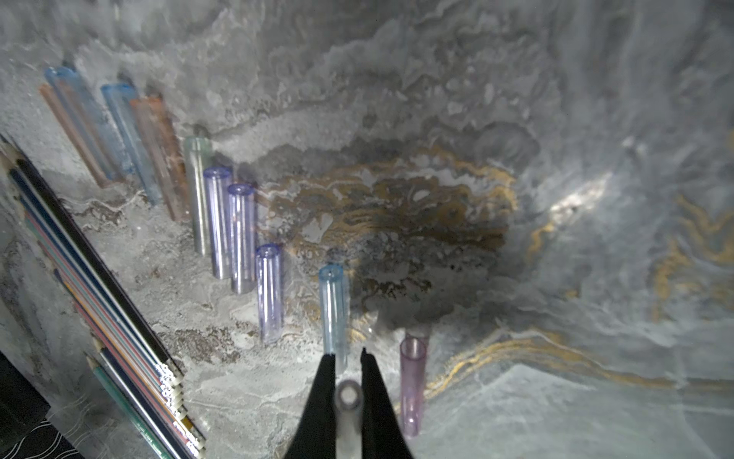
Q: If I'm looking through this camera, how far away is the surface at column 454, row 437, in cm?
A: 11.4 centimetres.
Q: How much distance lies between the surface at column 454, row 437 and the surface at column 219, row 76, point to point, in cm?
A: 16.7 centimetres.
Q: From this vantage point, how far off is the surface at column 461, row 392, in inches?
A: 4.1 inches.
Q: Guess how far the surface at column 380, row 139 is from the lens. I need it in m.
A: 0.078 metres.
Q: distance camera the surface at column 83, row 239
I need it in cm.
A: 17.1 centimetres.
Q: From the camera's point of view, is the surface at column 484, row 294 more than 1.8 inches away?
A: Yes.
